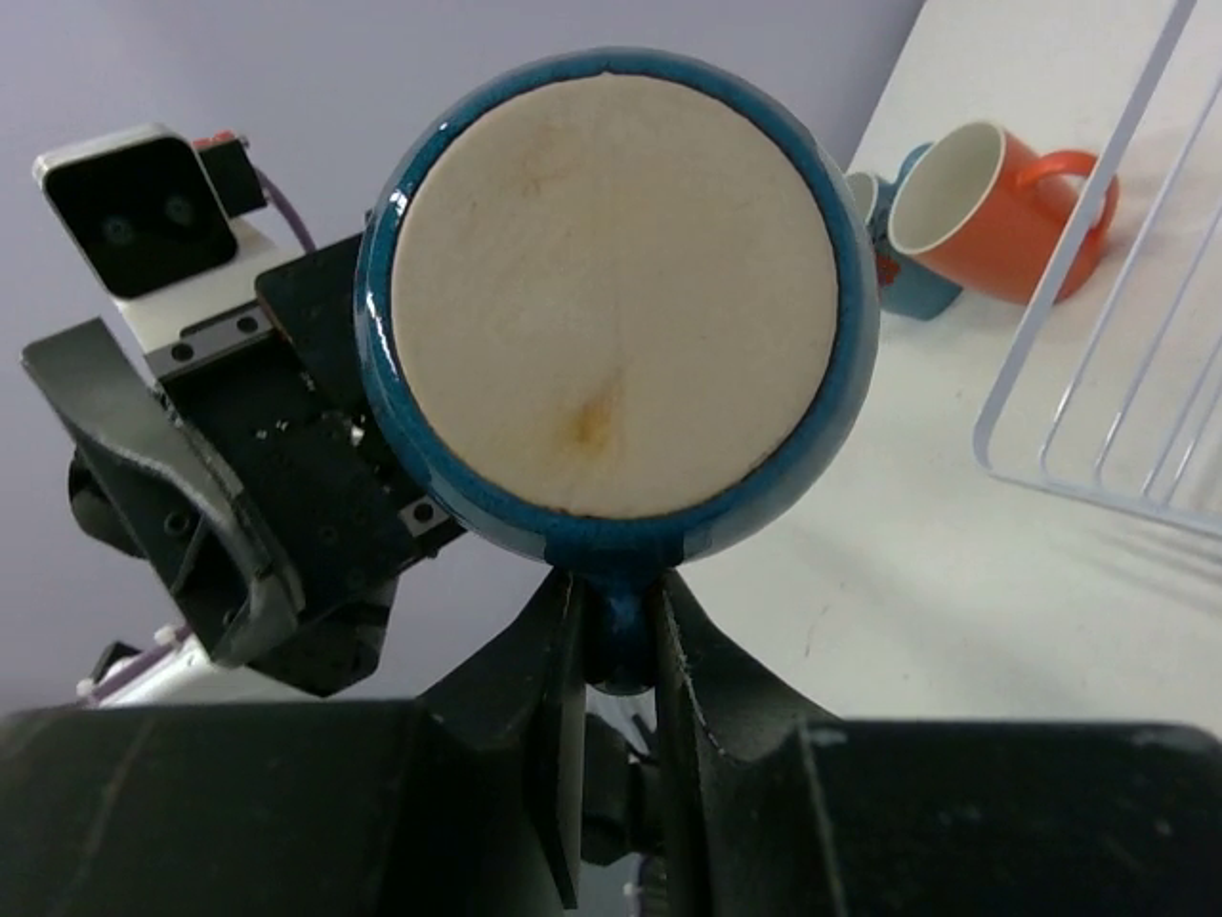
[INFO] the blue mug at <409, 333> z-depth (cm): 10
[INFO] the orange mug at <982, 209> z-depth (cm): 39
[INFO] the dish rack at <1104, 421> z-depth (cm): 40
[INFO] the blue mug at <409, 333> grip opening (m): 0.07
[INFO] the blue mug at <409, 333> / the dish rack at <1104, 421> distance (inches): 16
